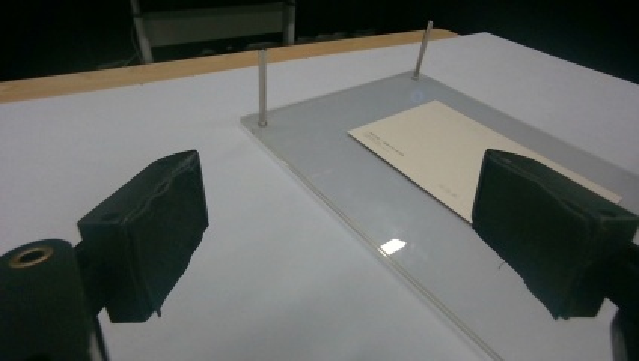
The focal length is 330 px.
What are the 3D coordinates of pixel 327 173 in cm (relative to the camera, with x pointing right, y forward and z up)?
(0.6, 25.2, 0.5)

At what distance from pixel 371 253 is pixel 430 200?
0.234ft

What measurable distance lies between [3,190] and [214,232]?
13.9cm

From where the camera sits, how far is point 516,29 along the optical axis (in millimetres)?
922

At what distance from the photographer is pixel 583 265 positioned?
6.6cm

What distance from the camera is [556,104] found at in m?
0.40

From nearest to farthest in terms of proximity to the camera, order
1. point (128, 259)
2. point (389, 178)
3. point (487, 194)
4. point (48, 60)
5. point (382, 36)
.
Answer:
point (128, 259) < point (487, 194) < point (389, 178) < point (382, 36) < point (48, 60)

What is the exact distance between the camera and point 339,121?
1.034 feet

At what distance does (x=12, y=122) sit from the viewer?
261mm

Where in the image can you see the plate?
(362, 187)

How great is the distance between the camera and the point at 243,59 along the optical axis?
460mm

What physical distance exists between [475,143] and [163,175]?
0.29 meters

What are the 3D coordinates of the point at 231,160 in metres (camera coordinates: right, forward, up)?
(-0.068, 0.252, 0.016)

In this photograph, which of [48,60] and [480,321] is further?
[48,60]

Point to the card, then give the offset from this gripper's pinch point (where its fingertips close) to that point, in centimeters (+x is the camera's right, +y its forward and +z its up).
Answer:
[443,148], offset (10.7, 18.7, 2.5)

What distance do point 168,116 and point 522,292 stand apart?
29.9cm

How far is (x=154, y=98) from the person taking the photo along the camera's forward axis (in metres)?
0.31

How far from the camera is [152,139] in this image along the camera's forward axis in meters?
0.26

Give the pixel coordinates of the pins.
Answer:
(261, 86)

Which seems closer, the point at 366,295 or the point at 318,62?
the point at 366,295
